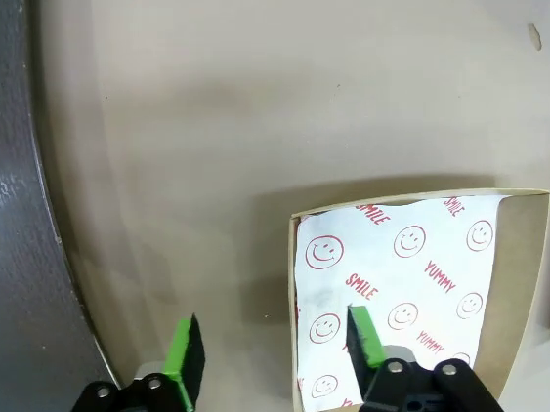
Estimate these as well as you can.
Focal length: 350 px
The distance from the camera to the empty lined box at [409, 280] is 174 millimetres.
The z-distance from the camera to point [107, 261] is 160 millimetres.
For point [498, 91] versus point [439, 385], closer to the camera is point [439, 385].
Point [393, 87] sits 150 millimetres from the camera.
The z-distance from the camera to point [425, 21] is 144 millimetres.
The image puts point [513, 245] at a depth of 165 millimetres.
Point [527, 69] lies at roughly 152 millimetres from the camera.
